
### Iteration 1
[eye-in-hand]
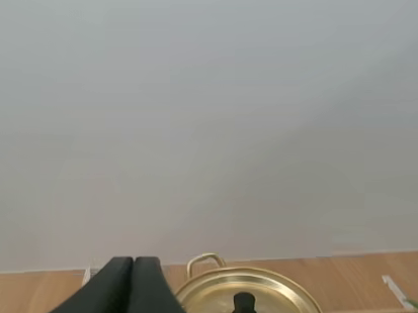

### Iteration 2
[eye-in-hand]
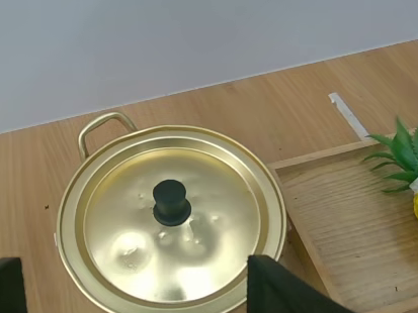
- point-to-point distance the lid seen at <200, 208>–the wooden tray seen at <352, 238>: 15.2cm

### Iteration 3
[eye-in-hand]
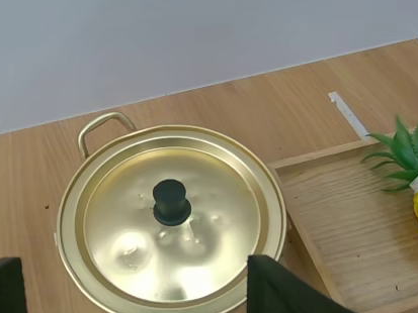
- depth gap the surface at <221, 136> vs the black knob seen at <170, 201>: 6.8cm
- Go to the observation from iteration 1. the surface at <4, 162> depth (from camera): 54.1cm
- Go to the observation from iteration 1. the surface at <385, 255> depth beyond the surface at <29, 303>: 9.5cm
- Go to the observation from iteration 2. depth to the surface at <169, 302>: 25.7cm
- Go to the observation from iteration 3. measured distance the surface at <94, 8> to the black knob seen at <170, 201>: 21.1cm
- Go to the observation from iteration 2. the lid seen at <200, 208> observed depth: 29.5cm
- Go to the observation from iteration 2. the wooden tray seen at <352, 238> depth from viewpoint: 35.8cm
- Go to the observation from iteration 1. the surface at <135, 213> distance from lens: 59.2cm
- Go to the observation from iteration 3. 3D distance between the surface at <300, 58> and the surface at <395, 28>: 12.9cm
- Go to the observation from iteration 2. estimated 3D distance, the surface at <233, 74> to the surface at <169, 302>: 31.3cm
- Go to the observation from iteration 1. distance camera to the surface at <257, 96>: 53.9cm
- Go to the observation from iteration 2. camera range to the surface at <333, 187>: 39.2cm
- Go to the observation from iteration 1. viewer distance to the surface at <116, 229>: 60.0cm
